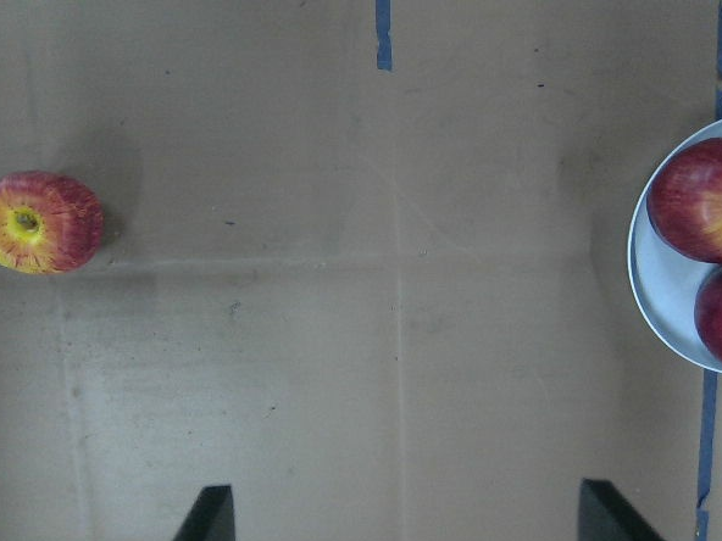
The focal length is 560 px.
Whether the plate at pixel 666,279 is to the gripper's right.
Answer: Yes.
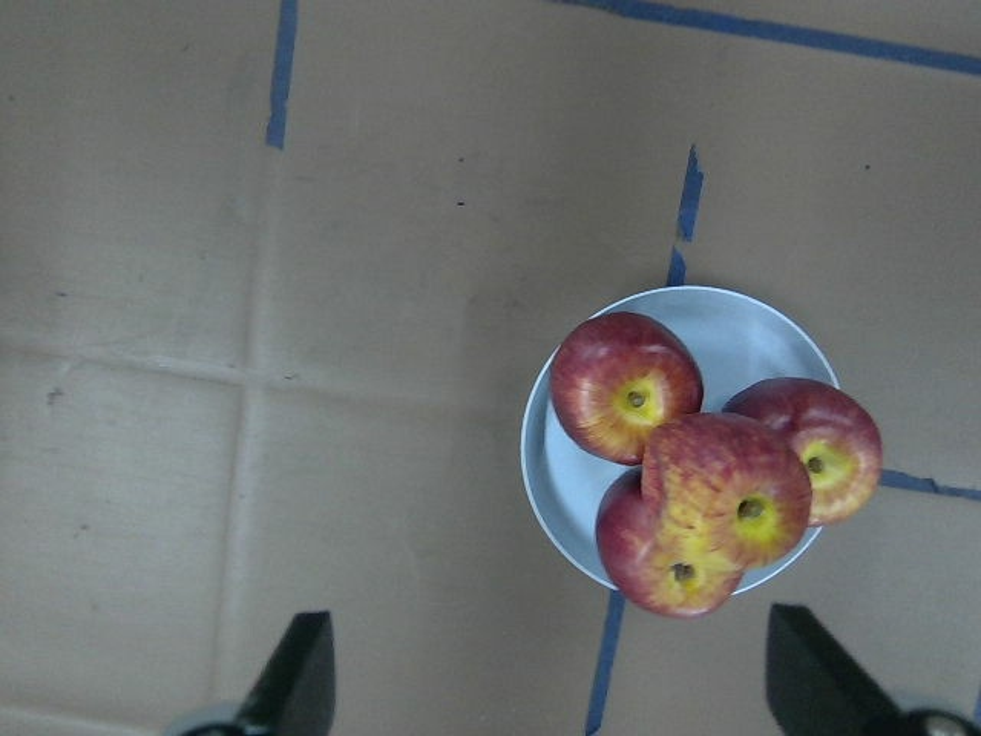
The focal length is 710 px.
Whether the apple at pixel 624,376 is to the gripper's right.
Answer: Yes.
